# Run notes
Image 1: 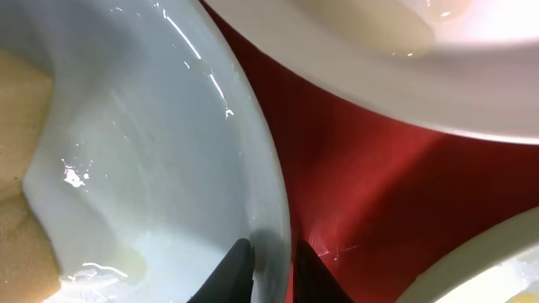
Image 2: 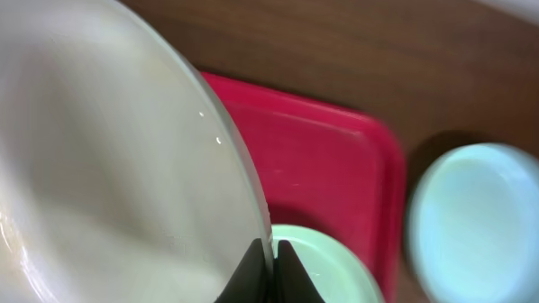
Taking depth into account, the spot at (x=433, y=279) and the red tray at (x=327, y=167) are 14.9 centimeters apart.
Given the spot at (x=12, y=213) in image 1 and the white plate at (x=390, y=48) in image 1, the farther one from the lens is the spot at (x=12, y=213) in image 1.
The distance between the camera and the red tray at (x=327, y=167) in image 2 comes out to 28.0 centimeters.
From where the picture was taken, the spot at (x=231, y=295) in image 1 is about 6.2 centimeters away.
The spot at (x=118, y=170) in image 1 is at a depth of 10.0 centimeters.
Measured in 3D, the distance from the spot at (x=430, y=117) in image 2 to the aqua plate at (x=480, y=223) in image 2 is 12.2 centimeters.
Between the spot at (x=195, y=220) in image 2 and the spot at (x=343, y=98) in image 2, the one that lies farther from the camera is the spot at (x=343, y=98) in image 2.
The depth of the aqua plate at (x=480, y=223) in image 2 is 30.2 centimeters.
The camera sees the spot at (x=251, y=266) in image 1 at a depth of 8.3 centimeters.
